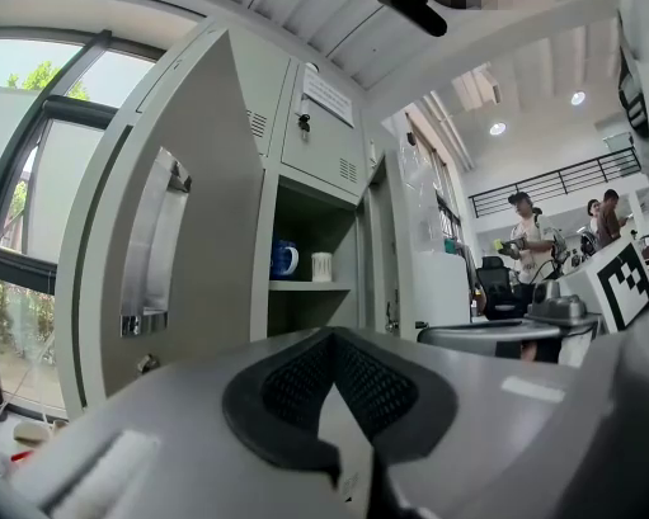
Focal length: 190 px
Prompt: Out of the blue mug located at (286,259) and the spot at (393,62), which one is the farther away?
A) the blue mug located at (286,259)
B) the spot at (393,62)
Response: B

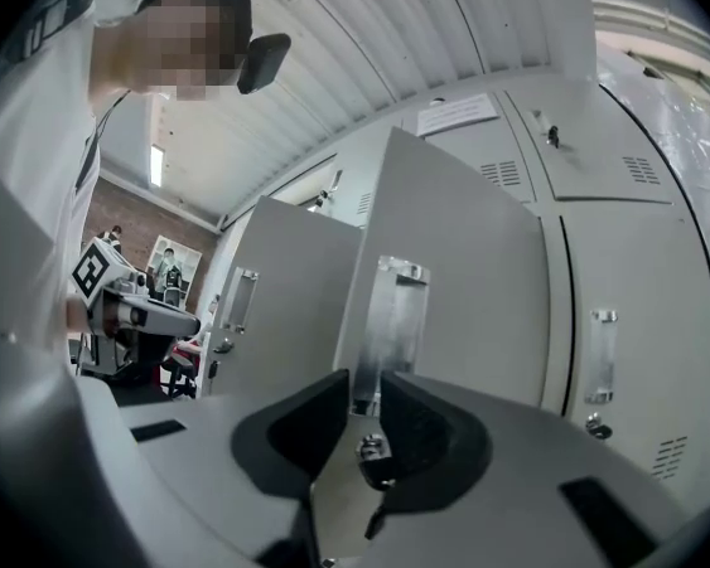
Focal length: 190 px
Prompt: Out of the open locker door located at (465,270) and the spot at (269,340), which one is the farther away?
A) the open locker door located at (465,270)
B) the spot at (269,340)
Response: B

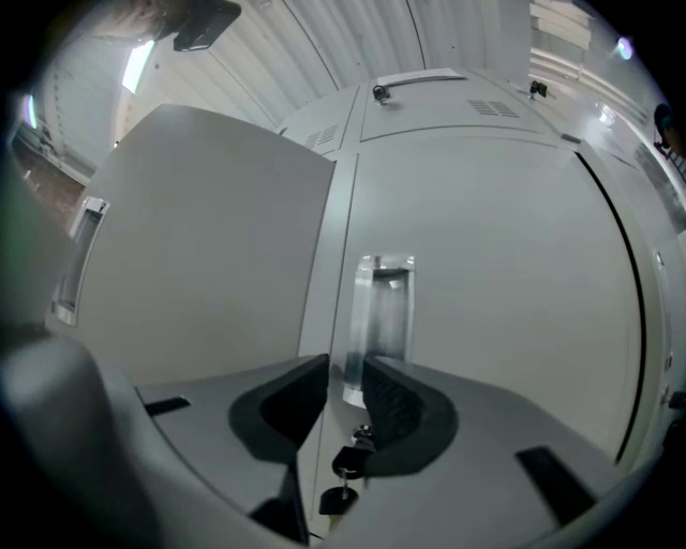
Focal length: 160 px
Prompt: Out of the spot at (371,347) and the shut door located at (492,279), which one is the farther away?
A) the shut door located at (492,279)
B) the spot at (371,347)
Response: B

